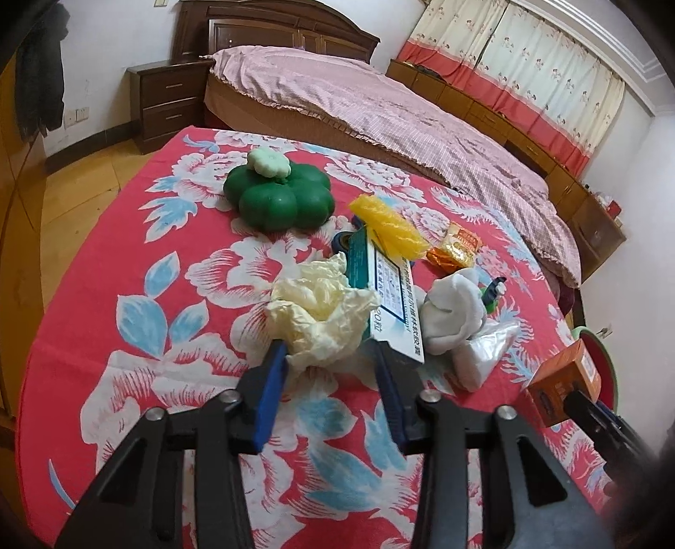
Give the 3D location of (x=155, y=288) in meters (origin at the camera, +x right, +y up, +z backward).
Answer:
(-0.114, -0.008, -0.135)

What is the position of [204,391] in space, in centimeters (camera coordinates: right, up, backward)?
(-6.8, -6.0, -11.2)

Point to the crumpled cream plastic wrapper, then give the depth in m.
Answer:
[319,312], 0.121 m

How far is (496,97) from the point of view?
2114 mm

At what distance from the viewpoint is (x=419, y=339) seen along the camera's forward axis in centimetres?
14.9

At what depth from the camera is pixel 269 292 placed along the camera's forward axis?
6.37 inches

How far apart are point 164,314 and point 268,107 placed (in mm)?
1034

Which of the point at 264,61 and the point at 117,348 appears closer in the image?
the point at 117,348

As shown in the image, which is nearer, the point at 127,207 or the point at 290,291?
the point at 290,291

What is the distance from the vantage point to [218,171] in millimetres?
228

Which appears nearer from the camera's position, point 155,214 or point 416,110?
point 155,214

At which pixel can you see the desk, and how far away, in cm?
(137, 381), 10.0 cm

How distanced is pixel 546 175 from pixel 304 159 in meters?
2.999

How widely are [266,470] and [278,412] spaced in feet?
0.105

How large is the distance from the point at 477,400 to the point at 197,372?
0.608 feet

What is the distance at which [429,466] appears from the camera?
0.049m

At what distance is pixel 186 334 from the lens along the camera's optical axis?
5.00 inches

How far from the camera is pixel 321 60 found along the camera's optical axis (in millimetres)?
1330

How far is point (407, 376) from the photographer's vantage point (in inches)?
3.50
